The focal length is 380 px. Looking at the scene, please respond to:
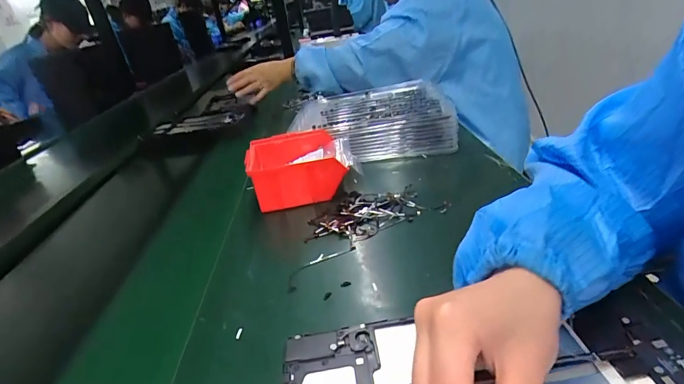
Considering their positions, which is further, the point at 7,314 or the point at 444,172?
the point at 7,314

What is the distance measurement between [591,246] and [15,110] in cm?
175.5

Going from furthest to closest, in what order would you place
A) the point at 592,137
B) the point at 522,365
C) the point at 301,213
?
the point at 301,213 > the point at 592,137 > the point at 522,365

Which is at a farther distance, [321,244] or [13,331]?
[13,331]

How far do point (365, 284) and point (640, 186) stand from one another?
0.789ft

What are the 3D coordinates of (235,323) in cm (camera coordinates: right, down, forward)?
(-9.7, 11.9, 34.6)

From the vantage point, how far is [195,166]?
0.871m

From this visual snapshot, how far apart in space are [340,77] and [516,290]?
619 mm

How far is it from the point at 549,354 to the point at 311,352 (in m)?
0.154

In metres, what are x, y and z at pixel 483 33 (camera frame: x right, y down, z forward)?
(0.298, -0.335, 0.803)

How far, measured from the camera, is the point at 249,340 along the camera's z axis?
33.1 centimetres

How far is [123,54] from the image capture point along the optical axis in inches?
49.63

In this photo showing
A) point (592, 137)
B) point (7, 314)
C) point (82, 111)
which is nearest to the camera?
point (592, 137)

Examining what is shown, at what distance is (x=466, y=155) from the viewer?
563 millimetres

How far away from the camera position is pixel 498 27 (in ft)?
2.671

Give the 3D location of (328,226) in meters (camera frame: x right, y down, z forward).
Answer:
(-0.016, 0.042, 0.463)

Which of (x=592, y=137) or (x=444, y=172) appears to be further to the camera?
(x=444, y=172)

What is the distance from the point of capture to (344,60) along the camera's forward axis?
2.400 feet

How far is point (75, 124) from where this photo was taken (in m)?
1.205

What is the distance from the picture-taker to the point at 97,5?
44.91 inches

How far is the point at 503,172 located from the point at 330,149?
238mm

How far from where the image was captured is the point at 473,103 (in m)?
0.827

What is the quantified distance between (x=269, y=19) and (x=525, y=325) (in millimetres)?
1860
